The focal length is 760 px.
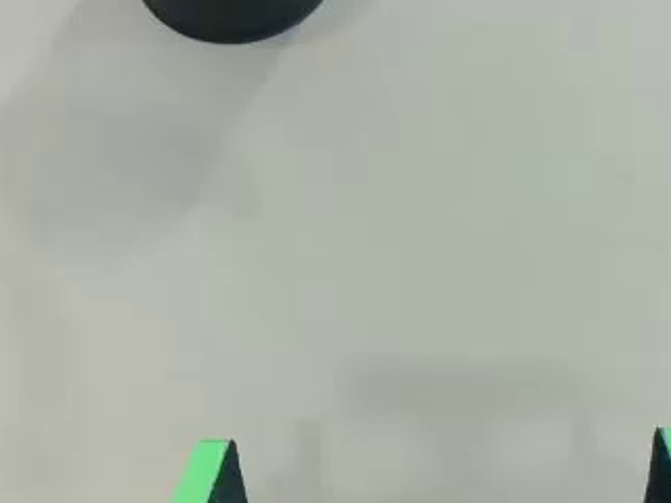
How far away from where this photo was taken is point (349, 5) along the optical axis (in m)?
0.280

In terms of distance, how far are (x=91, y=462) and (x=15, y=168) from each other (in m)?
0.110

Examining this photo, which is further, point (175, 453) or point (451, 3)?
point (451, 3)

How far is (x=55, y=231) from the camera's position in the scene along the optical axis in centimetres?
26.6

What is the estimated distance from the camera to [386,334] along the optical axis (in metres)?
0.264

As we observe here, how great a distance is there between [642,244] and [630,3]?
101mm

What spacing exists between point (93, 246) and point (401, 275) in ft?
0.364

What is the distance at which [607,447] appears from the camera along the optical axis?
26.1 cm

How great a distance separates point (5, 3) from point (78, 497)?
19.1cm

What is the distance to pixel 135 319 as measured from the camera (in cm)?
26.3

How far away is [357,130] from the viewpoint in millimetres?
273

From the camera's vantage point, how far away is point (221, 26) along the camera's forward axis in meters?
0.263

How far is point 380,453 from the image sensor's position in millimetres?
259

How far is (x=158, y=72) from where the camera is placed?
0.274m

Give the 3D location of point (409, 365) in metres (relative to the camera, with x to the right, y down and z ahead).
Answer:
(0.026, 0.040, 0.263)

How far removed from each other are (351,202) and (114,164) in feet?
0.288

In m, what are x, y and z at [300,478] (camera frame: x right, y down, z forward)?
(-0.013, 0.079, 0.257)

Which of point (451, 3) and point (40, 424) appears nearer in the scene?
point (40, 424)

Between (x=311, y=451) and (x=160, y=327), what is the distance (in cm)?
6.8

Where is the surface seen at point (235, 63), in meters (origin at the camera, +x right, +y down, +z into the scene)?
(-0.038, -0.069, 0.275)
